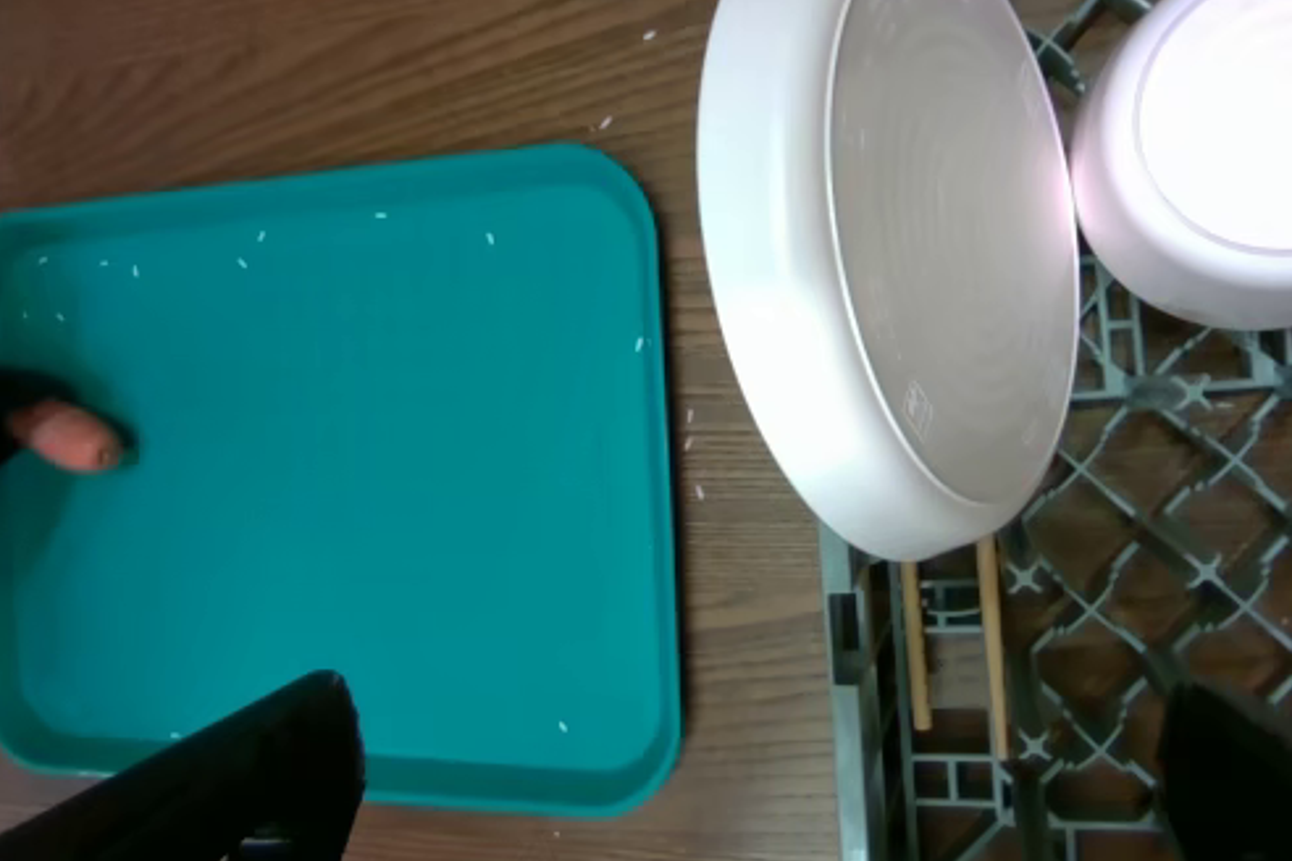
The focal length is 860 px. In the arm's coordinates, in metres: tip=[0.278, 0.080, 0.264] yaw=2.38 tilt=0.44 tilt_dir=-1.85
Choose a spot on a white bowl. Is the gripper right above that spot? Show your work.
White bowl: at (1285, 127)
Spot straight below the gripper: (863, 534)
Error right in the image ≈ 0.109 m
Error up in the image ≈ 0.107 m
Image right, in the arm's axes = (cos(yaw), sin(yaw)) = (cos(2.38), sin(2.38)) = (-0.724, 0.690)
Image up, in the arm's axes = (-sin(yaw), cos(yaw)) = (-0.690, -0.724)
Move = error right × image right + error up × image up = 0.109 × (-0.724, 0.690) + 0.107 × (-0.690, -0.724) = (-0.153, -0.002) m
Target = tip + move = (0.278, 0.080) + (-0.153, -0.002) = (0.125, 0.078) m
Distance to move = √((-0.153)² + (-0.002)²) = 0.153 m
Lined up (within 0.02 m)? 0.153 ≥ 0.02, so no
